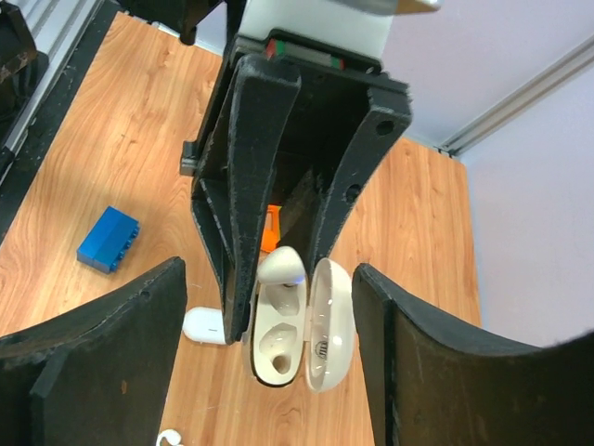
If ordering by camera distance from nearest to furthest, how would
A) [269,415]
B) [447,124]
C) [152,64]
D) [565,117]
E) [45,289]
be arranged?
[45,289] < [269,415] < [152,64] < [565,117] < [447,124]

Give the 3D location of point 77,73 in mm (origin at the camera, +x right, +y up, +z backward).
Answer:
(-303, 206, -536)

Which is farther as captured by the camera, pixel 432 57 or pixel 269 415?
pixel 432 57

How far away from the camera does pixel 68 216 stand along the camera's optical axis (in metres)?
0.46

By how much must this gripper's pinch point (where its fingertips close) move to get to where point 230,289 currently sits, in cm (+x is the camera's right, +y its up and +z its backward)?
(-1.9, -1.3, -2.9)

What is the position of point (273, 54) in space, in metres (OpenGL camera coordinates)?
(-0.009, 0.061, -0.143)

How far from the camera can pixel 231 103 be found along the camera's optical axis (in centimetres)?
15.7

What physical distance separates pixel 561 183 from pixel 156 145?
62.7 cm

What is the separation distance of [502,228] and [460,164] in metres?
0.18

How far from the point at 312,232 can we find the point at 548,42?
2.280 feet

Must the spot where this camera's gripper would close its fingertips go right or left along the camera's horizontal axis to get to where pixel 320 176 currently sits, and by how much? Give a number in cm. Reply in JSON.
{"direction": "right", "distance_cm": 2.1}

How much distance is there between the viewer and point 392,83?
16.4cm

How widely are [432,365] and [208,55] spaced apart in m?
0.68

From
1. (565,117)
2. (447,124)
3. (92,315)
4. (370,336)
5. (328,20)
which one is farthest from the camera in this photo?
(447,124)

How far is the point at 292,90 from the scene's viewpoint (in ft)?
0.46

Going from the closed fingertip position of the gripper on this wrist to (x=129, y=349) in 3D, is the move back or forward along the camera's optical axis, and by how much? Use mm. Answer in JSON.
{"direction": "back", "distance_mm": 56}

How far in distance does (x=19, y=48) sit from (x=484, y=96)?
2.446ft

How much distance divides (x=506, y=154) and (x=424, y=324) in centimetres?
78.5

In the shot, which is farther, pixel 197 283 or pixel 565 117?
pixel 565 117

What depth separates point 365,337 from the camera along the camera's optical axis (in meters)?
0.12

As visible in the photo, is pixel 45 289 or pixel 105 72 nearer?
pixel 45 289

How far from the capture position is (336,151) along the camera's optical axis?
0.563 ft

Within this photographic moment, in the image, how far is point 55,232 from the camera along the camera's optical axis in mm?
446

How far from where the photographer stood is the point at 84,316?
9.1 centimetres

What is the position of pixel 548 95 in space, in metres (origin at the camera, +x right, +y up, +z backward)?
(0.446, 0.227, -0.715)

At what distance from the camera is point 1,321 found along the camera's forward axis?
0.39m

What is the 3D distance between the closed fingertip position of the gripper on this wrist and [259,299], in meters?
0.02
